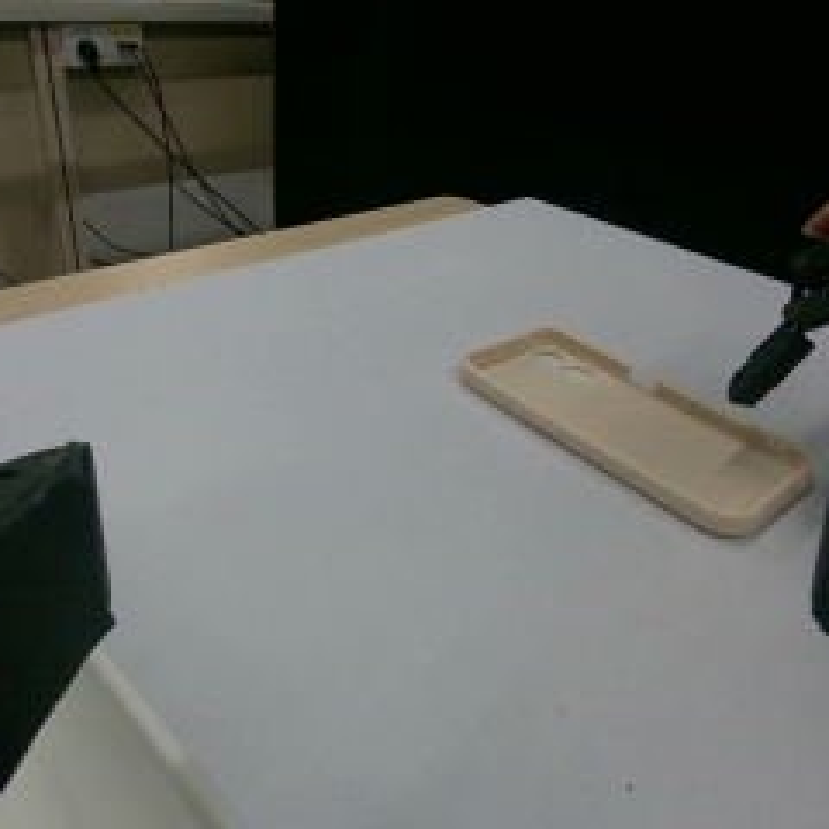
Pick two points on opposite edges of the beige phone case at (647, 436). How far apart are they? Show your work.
True size ≈ 17.3 cm
Edge pixels: (480, 353), (789, 507)
Apparent size = √((789 − 480)² + (507 − 353)²) = 345 px
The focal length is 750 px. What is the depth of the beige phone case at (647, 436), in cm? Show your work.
Depth = focal length × true size ÷ apparent size = 750 × 17.3 ÷ 345 = 37.6 cm
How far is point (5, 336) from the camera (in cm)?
40.2
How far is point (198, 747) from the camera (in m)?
0.207
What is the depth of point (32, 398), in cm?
35.3
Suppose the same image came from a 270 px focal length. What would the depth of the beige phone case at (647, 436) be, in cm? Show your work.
Depth = focal length × true size ÷ apparent size = 270 × 17.3 ÷ 345 = 13.5 cm
